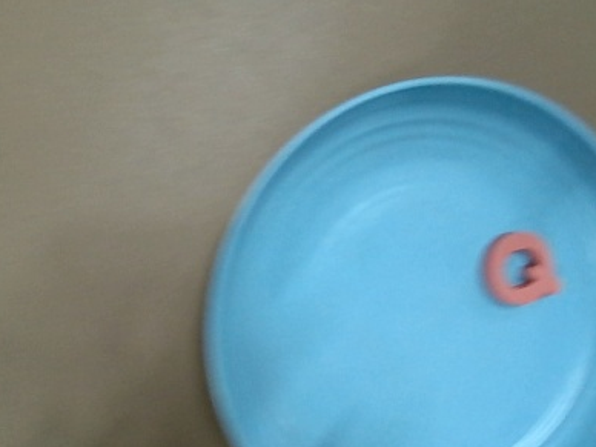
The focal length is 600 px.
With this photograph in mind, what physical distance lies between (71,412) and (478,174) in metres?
0.196

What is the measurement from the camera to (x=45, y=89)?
0.233 metres

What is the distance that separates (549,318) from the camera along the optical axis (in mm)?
266

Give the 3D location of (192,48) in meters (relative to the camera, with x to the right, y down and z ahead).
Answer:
(-0.042, -0.069, 0.242)

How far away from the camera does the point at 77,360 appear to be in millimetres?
235

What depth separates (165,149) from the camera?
241 millimetres

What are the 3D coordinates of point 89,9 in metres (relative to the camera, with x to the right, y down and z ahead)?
(-0.080, -0.082, 0.235)

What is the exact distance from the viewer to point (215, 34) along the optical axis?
0.244 meters

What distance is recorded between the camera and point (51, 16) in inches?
9.16

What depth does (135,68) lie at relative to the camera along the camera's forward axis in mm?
238

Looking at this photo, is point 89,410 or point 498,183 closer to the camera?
point 89,410

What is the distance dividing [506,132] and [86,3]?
0.581ft

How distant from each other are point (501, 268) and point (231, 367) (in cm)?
12.4

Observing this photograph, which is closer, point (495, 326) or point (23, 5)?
point (23, 5)

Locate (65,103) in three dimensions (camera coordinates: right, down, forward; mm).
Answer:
(-89, -46, 234)

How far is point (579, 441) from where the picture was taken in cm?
25.7

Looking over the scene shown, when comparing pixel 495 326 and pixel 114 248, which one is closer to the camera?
pixel 114 248

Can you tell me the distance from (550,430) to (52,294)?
0.224 meters

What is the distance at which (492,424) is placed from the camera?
26.1 cm

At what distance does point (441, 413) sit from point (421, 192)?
9.9cm

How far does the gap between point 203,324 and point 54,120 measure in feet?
0.323
